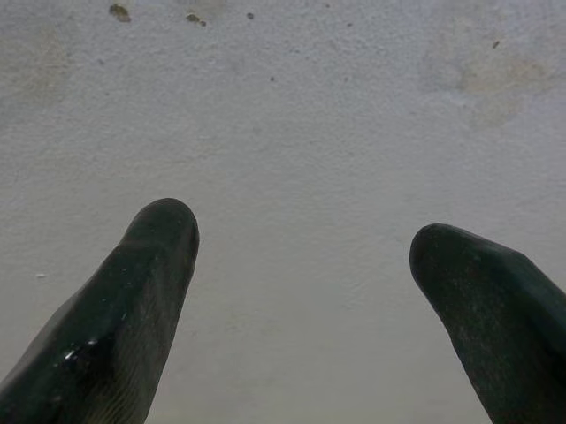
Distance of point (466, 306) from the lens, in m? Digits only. 0.079
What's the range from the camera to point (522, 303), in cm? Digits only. 6.4
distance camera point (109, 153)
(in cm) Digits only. 19.3
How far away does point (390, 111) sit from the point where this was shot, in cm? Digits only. 21.5
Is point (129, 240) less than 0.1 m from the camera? yes
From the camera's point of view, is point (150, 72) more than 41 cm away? no
